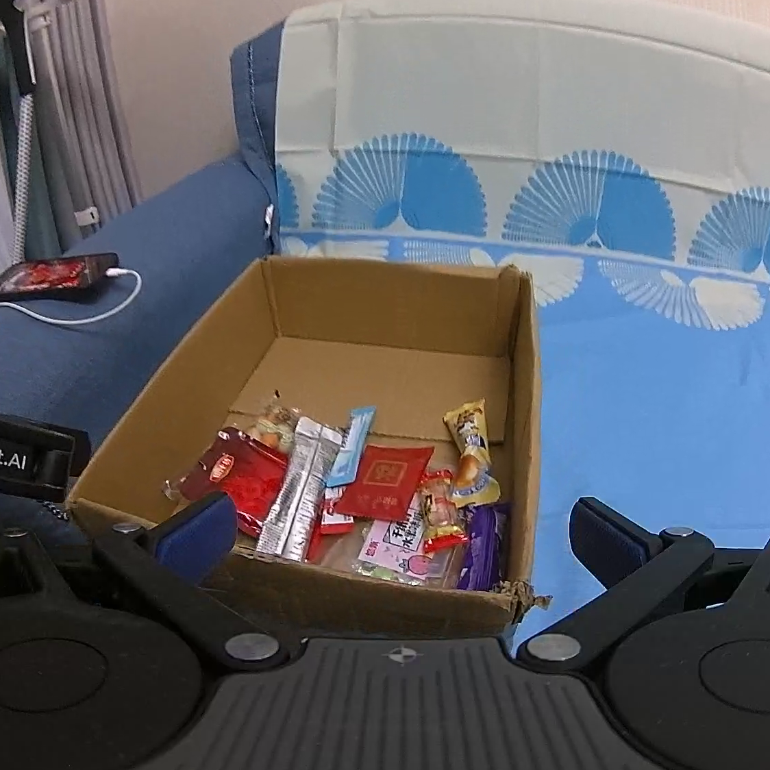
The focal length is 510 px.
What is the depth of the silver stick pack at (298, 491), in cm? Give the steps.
True span: about 3.1 cm
Edges: (282, 486), (322, 499)
Apparent span = sqrt((322 - 282)^2 + (499 - 486)^2) = 42 px
Distance = focal length * true span / apparent span = 510 * 3.1 / 42 = 37.6 cm
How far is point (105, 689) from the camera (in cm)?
4.3
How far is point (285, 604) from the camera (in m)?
0.260
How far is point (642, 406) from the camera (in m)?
0.493
